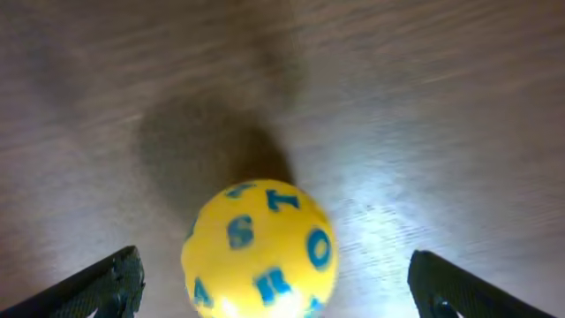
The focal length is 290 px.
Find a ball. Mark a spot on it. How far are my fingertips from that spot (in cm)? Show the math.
Where the fingertips would meet: at (279, 263), depth ≈ 9.5 cm
Ball: at (259, 254), depth ≈ 9.5 cm
Ahead = object depth - fingertip depth = 9.5 - 9.5 = 0.0 cm
Right of the fingertips ≈ -0.6 cm
Down from the fingertips ≈ -0.3 cm
Distance = √(ahead² + right² + down²) = √(0.0² + (-0.6)² + (-0.3)²) = 0.7 cm
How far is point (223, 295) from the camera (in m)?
0.10
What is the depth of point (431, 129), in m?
0.15
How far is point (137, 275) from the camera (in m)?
0.09
